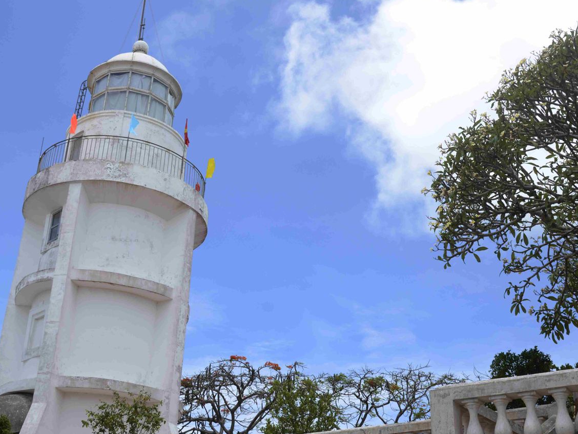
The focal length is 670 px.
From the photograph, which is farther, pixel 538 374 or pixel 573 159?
pixel 573 159

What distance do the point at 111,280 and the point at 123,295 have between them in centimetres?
97

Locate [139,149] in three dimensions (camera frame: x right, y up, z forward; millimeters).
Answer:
(-5162, 2345, 23089)

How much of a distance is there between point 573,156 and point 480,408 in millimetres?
8463

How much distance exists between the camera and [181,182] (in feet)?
73.8

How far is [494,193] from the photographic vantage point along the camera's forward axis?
1445 cm

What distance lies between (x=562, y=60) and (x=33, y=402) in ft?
52.4

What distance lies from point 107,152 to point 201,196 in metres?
3.56

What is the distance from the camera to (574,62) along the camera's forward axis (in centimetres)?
1342

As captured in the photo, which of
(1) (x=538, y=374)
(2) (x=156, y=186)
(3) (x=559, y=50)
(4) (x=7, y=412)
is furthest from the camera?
(2) (x=156, y=186)

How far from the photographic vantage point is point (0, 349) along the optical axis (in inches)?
856

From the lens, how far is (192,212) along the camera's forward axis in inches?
891

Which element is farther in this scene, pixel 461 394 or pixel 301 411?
pixel 301 411

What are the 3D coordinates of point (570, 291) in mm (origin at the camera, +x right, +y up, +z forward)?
(6316, -1675, 15216)

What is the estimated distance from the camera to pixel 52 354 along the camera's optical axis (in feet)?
62.7

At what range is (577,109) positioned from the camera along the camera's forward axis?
45.3ft

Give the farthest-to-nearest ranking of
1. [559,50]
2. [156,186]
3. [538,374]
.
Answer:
[156,186] > [559,50] > [538,374]

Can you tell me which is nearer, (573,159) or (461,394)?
(461,394)

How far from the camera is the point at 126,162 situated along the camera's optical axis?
21.5m

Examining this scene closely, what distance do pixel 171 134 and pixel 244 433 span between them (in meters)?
13.3

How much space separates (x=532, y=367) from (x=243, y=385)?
12.1 meters

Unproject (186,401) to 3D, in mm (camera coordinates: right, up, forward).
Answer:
(-4630, -8296, 30058)

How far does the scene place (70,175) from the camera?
2135 centimetres
